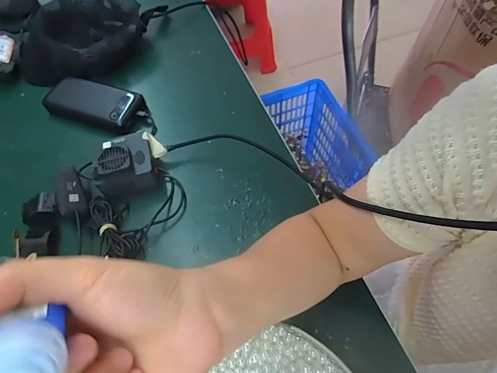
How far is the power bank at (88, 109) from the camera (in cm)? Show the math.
Edge pixels: (50, 90), (136, 116)
Real size ≈ 14.7 cm
Apparent size = √((136 − 50)² + (116 − 90)²) = 90 px
Focal length ≈ 330 px
Distance = focal length × real size / apparent size = 330 × 14.7 / 90 = 53.9 cm
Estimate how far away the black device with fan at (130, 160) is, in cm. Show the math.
Edge pixels: (93, 176), (159, 177)
Real size ≈ 9.3 cm
Apparent size = √((159 − 93)² + (177 − 176)²) = 66 px
Distance = focal length × real size / apparent size = 330 × 9.3 / 66 = 46.5 cm
